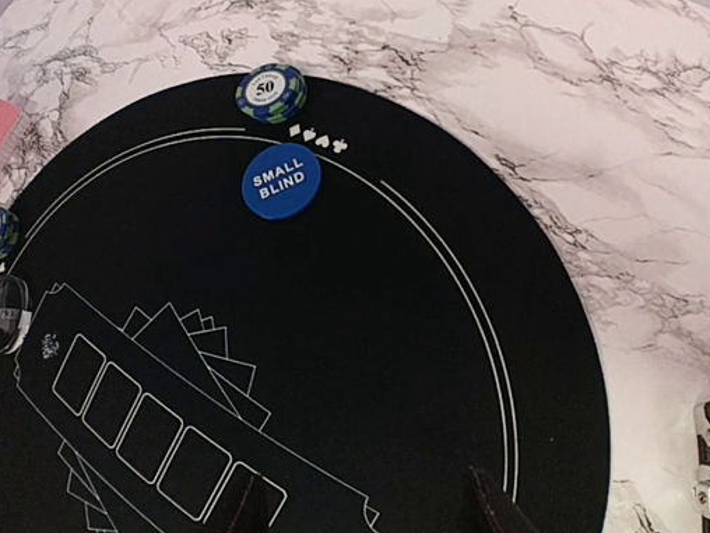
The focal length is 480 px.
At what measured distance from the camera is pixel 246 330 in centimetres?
25.5

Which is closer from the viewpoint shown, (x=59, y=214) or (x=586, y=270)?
(x=586, y=270)

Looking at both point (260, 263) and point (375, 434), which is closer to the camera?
point (375, 434)

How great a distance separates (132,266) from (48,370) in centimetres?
9.9

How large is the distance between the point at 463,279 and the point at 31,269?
0.31 metres

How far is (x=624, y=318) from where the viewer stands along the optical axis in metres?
0.21

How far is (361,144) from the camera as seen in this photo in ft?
0.90

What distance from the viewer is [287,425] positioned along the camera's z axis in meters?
0.24

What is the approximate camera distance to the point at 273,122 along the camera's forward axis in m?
0.29

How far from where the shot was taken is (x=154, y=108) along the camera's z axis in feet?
1.06

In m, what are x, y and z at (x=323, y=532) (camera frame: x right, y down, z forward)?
(-0.016, 0.132, 0.216)

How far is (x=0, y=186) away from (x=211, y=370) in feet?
0.96

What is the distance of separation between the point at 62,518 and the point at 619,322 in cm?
35.3

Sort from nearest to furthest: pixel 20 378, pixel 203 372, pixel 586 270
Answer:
pixel 586 270 → pixel 203 372 → pixel 20 378

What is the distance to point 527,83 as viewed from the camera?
0.865 feet

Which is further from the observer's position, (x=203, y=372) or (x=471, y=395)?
(x=203, y=372)

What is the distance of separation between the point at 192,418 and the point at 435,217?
17.2 centimetres

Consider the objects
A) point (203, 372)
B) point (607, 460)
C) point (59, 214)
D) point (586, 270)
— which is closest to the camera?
point (607, 460)

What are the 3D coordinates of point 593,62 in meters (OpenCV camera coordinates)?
(0.149, -0.127, 0.258)

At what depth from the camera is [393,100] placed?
28.0cm

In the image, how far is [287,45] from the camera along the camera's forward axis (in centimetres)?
31.4

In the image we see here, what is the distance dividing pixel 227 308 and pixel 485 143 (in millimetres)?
171

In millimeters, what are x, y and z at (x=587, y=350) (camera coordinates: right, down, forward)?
(113, 41, 213)
